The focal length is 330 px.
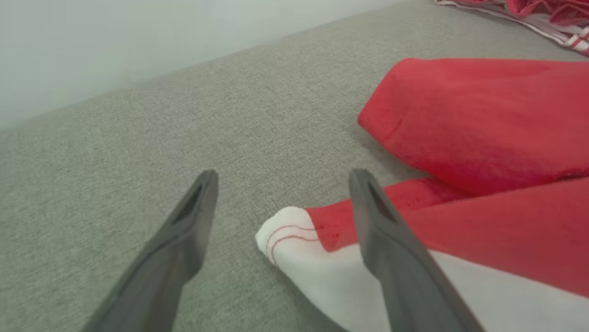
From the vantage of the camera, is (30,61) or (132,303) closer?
(132,303)

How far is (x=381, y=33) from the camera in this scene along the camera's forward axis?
296mm

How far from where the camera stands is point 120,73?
14.63 inches

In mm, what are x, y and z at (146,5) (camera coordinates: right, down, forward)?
(-161, -176, 345)

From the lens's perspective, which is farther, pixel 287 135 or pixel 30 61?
pixel 30 61

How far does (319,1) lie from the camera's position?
0.476m

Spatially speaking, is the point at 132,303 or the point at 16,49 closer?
the point at 132,303

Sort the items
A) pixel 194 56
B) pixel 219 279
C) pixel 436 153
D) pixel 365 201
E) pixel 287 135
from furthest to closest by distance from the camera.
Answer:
pixel 194 56 → pixel 287 135 → pixel 436 153 → pixel 219 279 → pixel 365 201

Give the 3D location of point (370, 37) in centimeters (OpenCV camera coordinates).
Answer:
(6.7, -11.4, 28.9)

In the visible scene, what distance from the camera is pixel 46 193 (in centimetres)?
15.3

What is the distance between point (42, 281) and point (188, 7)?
34.3 cm

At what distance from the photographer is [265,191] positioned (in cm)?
15.8

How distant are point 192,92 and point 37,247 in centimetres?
13.1

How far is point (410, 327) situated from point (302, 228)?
70 mm

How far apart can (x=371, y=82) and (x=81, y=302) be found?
0.208 m

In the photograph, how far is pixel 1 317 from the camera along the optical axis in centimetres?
11.1

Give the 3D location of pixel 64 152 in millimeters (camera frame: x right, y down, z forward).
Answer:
(-130, -8, 175)

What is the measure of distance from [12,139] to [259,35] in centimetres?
33.7

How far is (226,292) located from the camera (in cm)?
12.3

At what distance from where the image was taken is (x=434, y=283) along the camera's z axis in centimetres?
7.0

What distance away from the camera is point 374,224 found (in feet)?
0.287

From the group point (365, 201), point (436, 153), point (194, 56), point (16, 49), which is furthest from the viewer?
point (194, 56)

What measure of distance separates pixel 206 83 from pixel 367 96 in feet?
0.368
